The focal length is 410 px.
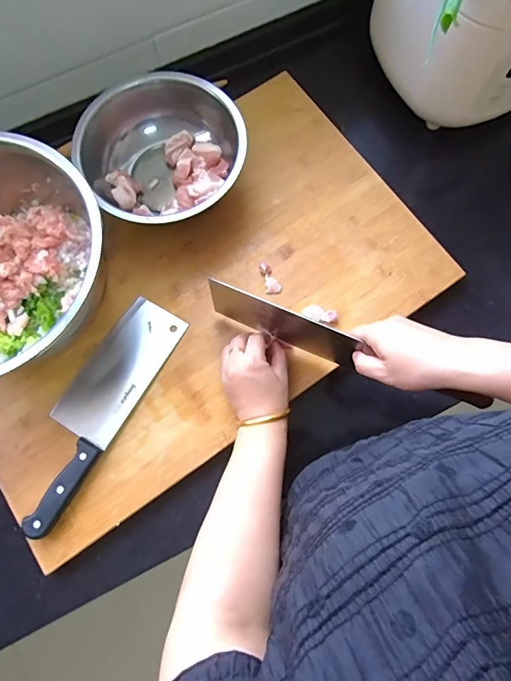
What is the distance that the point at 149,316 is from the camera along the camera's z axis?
50.3 centimetres

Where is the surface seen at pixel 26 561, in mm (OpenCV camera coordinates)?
(-259, 250, 462)

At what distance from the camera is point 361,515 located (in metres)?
0.21

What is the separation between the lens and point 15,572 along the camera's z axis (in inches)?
18.06

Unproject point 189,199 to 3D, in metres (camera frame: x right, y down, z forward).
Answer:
(-0.081, -0.173, 0.502)

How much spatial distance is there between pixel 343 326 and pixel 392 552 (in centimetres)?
33.9

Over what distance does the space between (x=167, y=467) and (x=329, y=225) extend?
0.36 metres

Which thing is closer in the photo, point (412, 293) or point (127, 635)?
point (412, 293)

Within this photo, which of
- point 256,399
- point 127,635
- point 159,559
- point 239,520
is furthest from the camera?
point 127,635

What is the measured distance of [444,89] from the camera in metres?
0.50

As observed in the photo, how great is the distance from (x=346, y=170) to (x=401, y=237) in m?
0.12

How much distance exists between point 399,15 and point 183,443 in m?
0.57

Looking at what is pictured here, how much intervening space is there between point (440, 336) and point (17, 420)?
18.37 inches

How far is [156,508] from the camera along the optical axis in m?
0.46

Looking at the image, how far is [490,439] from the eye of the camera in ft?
0.72

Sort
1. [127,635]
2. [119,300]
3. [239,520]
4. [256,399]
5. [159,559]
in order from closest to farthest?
[239,520] → [256,399] → [159,559] → [119,300] → [127,635]

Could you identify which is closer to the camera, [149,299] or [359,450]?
[359,450]

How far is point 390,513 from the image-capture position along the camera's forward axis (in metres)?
0.20

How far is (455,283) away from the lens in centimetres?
50.4

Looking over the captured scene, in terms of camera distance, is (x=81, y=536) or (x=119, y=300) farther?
(x=119, y=300)

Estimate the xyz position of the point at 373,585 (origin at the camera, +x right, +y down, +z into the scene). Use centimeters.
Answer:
(4.9, 10.2, 16.9)

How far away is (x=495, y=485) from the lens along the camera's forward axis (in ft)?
0.61

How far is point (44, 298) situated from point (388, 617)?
0.47m
